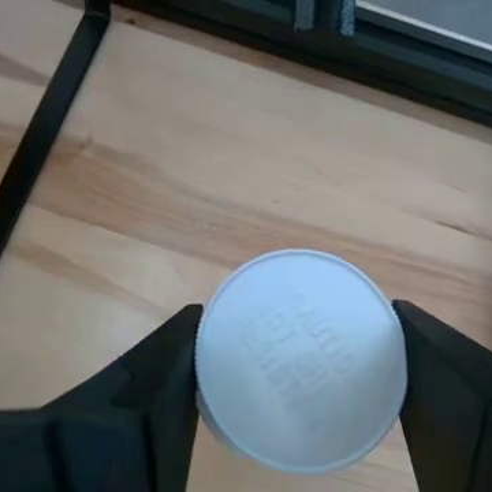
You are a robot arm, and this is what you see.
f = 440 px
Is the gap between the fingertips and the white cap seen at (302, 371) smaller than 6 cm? Yes
